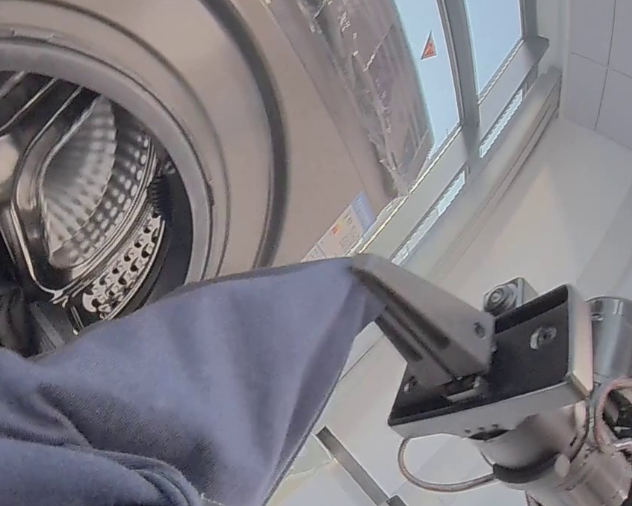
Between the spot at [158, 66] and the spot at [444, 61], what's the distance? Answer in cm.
199

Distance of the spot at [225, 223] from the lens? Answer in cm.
32

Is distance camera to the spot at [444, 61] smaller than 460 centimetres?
yes

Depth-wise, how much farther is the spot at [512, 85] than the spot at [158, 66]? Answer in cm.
215

